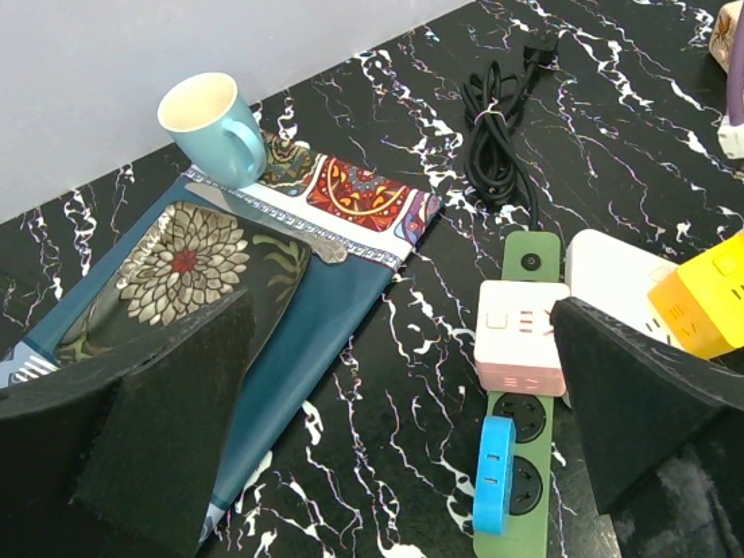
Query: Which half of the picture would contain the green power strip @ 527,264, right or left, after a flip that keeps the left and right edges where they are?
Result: right
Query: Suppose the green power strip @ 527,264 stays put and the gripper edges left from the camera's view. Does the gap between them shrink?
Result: no
